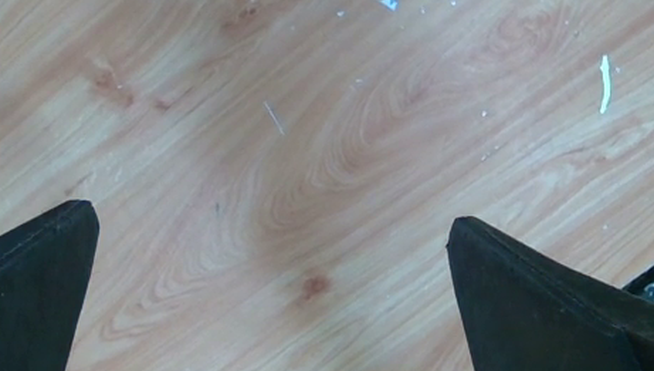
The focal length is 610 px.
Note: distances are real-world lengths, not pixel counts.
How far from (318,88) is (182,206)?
4.19 inches

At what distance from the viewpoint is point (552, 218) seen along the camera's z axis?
1.256ft

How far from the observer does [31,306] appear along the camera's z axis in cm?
10.9

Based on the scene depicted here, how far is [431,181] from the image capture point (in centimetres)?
37.2

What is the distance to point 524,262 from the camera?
11.2 cm

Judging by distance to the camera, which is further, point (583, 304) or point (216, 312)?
point (216, 312)

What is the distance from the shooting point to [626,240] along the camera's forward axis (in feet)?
1.277

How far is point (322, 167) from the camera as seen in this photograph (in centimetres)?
36.4

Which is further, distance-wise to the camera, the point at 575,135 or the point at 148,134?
the point at 575,135

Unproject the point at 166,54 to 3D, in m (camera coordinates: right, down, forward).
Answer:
(-0.093, -0.075, 0.344)

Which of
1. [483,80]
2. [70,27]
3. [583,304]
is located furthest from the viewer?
[483,80]

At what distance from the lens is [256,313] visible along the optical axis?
1.236ft

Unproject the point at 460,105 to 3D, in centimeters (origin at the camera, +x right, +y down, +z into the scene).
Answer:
(7.7, -4.7, 36.5)

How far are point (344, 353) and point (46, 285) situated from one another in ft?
0.955

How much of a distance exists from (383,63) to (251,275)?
0.486 ft

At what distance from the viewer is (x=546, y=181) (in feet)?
1.241

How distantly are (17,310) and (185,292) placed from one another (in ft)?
0.897

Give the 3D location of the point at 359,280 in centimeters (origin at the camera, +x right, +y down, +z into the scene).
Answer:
(1.9, 5.7, 37.9)

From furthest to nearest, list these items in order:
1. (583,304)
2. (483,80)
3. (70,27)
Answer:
(483,80) → (70,27) → (583,304)

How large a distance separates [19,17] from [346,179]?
0.697 ft

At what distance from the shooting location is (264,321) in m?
0.378

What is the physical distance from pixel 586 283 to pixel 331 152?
265 mm
